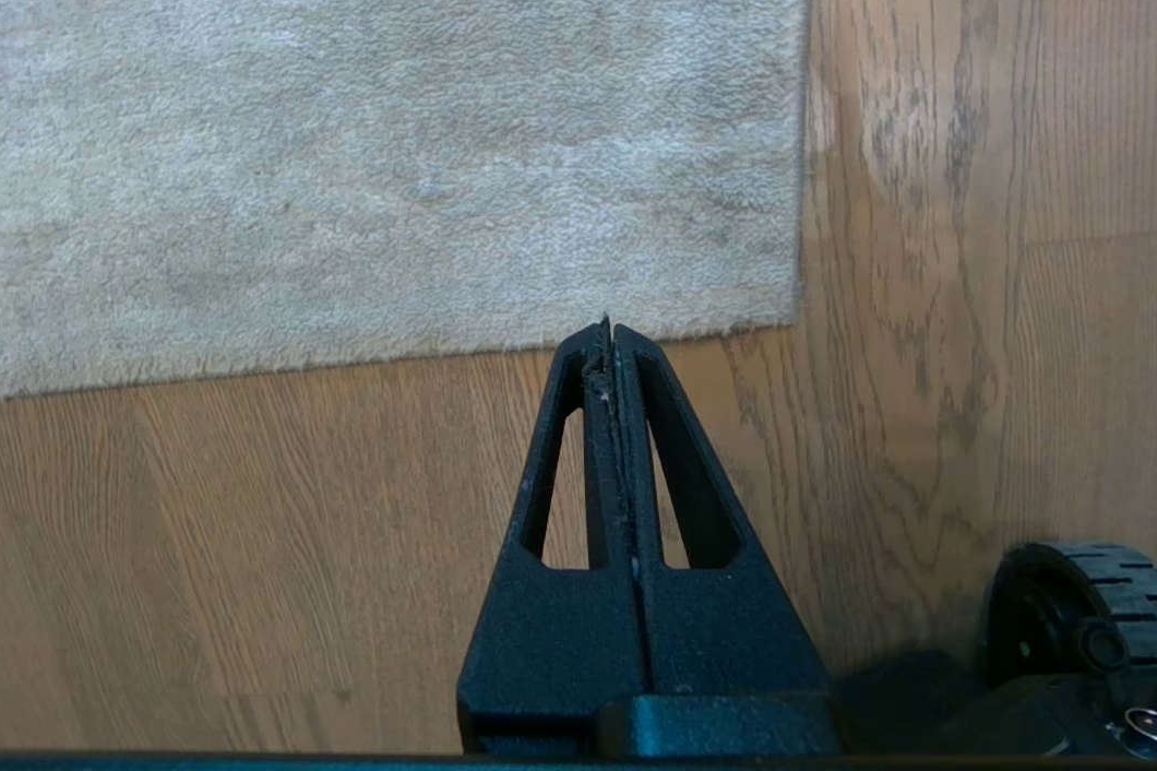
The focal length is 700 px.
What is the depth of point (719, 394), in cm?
51.4
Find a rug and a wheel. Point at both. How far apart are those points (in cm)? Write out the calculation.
Rug: pixel (199, 179), depth ≈ 47.4 cm
Wheel: pixel (1086, 611), depth ≈ 45.5 cm
Difference across the image ≈ 65.9 cm
Depth difference = 47.4 − 45.5 = 1.9 cm
Straight-line distance = √(difference across the image² + depth difference²) = √(65.9² + 1.9²) = 65.9 cm
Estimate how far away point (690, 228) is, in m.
0.462
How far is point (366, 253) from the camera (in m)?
0.484
